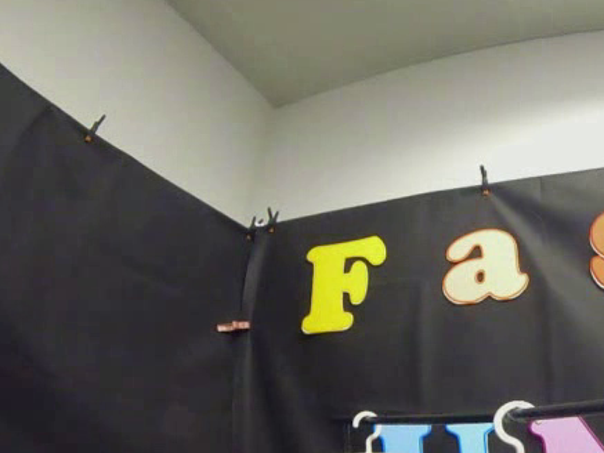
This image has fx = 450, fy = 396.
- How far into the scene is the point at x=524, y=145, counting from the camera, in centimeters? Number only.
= 163.1
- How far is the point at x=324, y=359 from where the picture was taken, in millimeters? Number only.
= 1192
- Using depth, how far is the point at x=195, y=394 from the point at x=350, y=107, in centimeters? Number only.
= 183.5
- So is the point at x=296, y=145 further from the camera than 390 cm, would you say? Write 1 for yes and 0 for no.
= 0
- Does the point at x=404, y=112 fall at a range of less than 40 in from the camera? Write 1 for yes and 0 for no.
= 0
